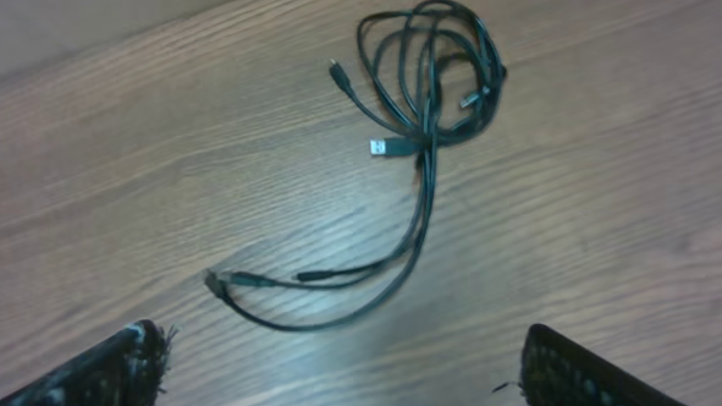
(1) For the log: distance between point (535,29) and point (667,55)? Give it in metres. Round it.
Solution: Roughly 0.12 metres in a straight line.
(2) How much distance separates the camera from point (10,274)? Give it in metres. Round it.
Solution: Its depth is about 0.35 metres.
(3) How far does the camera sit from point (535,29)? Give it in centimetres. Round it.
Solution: The camera is 39 centimetres from point (535,29).
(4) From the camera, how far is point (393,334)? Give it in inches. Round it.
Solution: Close to 13 inches.
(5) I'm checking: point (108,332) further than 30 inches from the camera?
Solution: no
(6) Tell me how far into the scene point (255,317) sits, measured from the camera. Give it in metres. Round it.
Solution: 0.34 metres.
